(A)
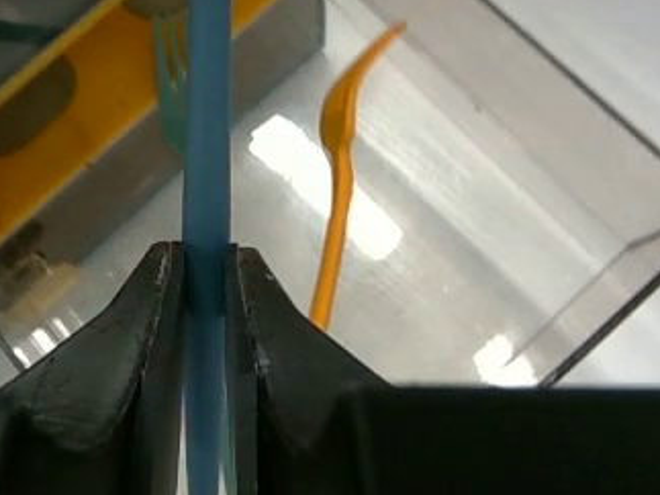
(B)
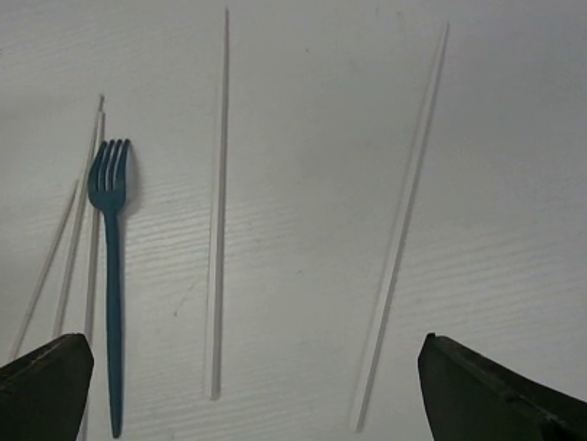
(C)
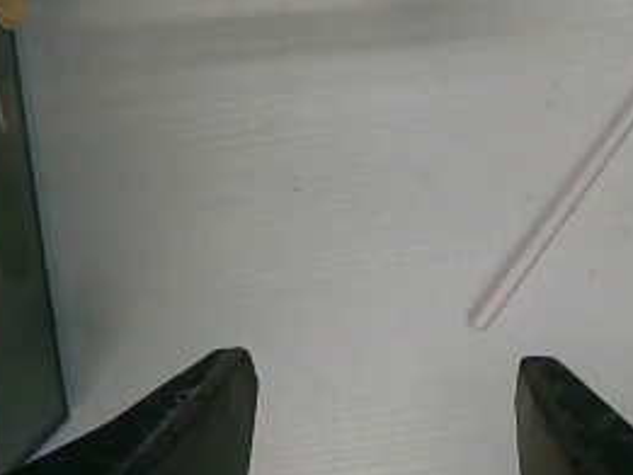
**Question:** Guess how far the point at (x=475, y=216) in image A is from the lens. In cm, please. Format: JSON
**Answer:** {"value_cm": 35.3}

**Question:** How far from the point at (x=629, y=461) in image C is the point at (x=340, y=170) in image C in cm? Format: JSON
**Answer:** {"value_cm": 27.5}

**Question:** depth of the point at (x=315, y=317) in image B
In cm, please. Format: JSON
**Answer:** {"value_cm": 31.1}

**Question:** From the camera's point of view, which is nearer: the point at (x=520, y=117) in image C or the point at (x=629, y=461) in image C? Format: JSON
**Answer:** {"value": "point at (x=629, y=461) in image C"}

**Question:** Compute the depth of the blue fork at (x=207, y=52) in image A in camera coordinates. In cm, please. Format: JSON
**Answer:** {"value_cm": 13.2}

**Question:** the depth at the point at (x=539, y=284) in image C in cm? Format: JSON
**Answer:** {"value_cm": 36.4}

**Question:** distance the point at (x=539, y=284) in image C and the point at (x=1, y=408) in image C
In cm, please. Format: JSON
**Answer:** {"value_cm": 19.8}

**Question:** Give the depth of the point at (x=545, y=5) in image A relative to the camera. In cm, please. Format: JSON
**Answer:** {"value_cm": 37.3}

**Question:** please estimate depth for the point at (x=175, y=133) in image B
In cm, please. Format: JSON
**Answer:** {"value_cm": 34.2}

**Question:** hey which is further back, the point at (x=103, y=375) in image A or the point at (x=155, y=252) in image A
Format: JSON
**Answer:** {"value": "point at (x=155, y=252) in image A"}

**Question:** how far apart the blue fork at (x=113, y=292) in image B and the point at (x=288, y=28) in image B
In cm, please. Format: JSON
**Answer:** {"value_cm": 18.7}

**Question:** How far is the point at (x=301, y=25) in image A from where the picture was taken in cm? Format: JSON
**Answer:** {"value_cm": 32.8}

